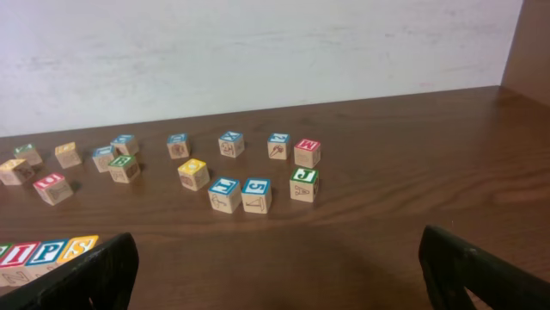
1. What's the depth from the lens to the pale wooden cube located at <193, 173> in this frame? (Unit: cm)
37.6 cm.
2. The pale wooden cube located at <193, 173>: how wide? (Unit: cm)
4.2 cm.
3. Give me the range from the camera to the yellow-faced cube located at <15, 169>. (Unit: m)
0.431 m.
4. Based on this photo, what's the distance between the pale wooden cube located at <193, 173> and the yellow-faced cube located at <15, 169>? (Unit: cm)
29.9 cm.
